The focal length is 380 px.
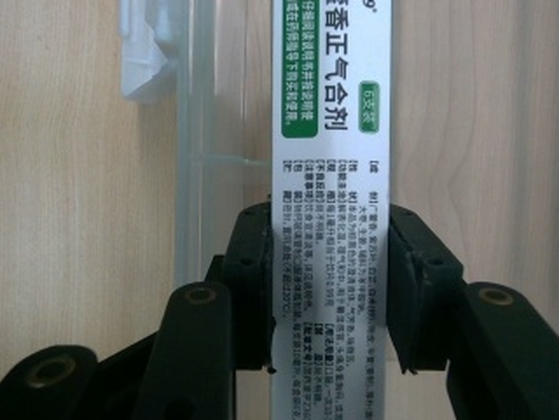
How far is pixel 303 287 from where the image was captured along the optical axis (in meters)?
0.091

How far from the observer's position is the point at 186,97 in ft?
0.334

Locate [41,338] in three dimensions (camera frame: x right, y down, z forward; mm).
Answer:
(-123, 66, 199)

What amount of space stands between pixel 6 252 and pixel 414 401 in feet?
0.746

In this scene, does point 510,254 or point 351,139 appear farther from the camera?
point 510,254

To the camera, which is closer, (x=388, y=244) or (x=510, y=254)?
(x=388, y=244)

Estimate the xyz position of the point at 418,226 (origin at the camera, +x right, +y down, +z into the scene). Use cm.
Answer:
(3.3, 0.4, 9.0)

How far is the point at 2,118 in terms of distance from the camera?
0.646 feet

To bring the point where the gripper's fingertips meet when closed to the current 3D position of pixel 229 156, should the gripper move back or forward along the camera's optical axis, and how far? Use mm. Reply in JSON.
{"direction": "forward", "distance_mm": 85}

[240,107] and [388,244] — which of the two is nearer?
[388,244]

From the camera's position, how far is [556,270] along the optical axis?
198 millimetres

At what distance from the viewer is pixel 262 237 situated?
8.5 cm

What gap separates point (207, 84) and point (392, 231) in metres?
0.065

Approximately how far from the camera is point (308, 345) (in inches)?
3.58

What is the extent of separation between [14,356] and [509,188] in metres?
0.273

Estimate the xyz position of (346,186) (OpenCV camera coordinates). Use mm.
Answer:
(16, -6, 90)

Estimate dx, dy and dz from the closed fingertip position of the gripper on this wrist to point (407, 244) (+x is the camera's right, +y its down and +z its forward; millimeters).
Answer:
(16, 1, -30)

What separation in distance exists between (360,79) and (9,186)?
193 mm

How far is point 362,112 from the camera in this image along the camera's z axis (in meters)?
0.088

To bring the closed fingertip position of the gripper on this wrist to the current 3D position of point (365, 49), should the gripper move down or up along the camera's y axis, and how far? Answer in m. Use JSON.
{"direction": "up", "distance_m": 0.043}

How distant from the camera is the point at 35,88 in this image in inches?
7.75

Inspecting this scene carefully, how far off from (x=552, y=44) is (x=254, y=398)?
9.65 inches

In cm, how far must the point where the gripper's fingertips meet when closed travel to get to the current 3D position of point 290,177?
2.8

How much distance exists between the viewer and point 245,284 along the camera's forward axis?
75 millimetres

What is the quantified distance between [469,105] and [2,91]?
0.792 feet
